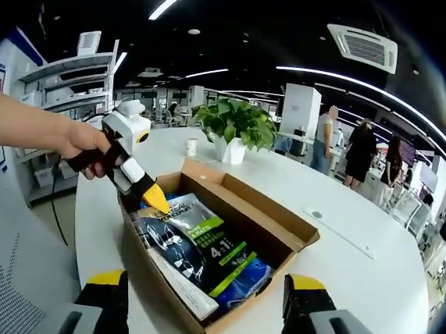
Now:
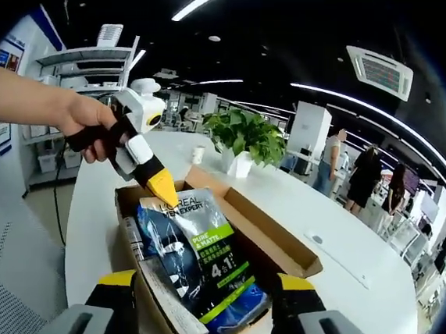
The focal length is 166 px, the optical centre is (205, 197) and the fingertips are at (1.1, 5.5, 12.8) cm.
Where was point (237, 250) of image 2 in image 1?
[233, 232]
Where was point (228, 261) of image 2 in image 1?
[224, 242]
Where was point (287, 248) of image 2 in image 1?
[286, 224]
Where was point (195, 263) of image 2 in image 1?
[194, 249]
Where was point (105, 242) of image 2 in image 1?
[112, 240]
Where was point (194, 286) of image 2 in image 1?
[198, 267]
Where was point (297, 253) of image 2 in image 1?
[297, 227]
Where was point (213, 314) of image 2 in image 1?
[221, 288]
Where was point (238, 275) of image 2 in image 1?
[238, 252]
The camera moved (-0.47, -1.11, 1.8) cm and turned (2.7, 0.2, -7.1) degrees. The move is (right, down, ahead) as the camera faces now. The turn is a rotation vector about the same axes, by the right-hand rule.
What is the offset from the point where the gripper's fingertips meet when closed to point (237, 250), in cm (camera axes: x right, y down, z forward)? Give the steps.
Same point in image 1: (233, 232)
Lens distortion: too large to triangulate
Depth ≈ 22.0 cm
Right of the camera ≈ 4.6 cm
Down from the camera ≈ 7.5 cm
Offset = (right, down, depth) − fingertips = (4.6, 7.5, 22.0) − (1.1, 5.5, 12.8) = (3.5, 2.0, 9.2) cm
Would the fingertips close on that exact spot? no
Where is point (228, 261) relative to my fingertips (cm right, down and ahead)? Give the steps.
Same point in image 1: (224, 242)
Lens distortion: too large to triangulate
Depth ≈ 20.3 cm
Right of the camera ≈ 3.0 cm
Down from the camera ≈ 8.3 cm
Offset = (right, down, depth) − fingertips = (3.0, 8.3, 20.3) − (1.1, 5.5, 12.8) = (1.9, 2.8, 7.5) cm
Would the fingertips close on that exact spot? no
